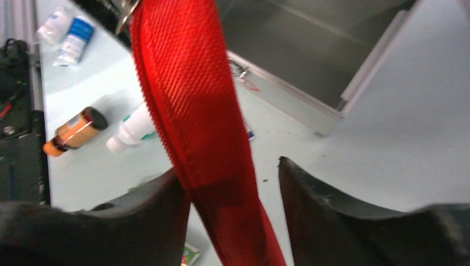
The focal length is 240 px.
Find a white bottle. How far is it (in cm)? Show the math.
Pixel: (136, 130)
Opposite edges: (123, 121), (141, 142)
Span in pixels = sqrt((141 - 123)**2 + (142 - 121)**2) = 28 px
Actual span ~ 4.1 cm
Depth = focal length * actual span / span in pixels = 240 * 4.1 / 28 = 35.1 cm
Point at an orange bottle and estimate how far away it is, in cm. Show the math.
Pixel: (83, 127)
Opposite edges: (47, 153), (101, 114)
Span in pixels = sqrt((101 - 47)**2 + (153 - 114)**2) = 67 px
Actual span ~ 10.6 cm
Depth = focal length * actual span / span in pixels = 240 * 10.6 / 67 = 38.0 cm
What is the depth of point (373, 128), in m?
0.330
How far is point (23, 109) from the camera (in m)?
0.443
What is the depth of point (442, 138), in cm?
31.1
